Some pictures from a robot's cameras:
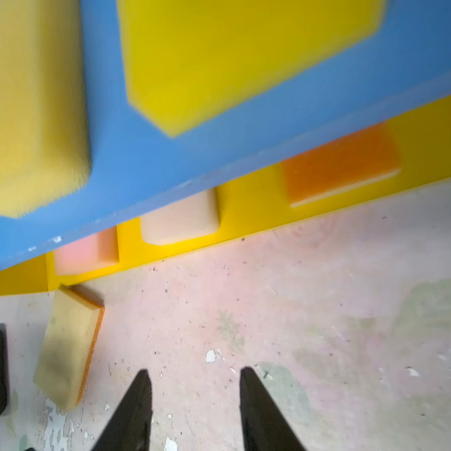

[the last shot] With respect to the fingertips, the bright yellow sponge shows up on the left side of the frame.
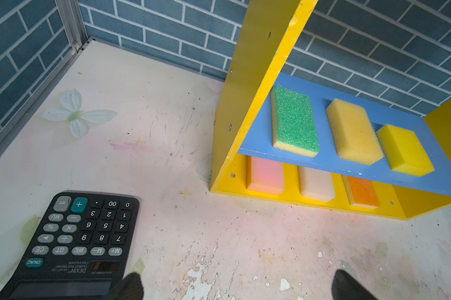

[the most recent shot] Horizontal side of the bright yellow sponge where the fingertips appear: left
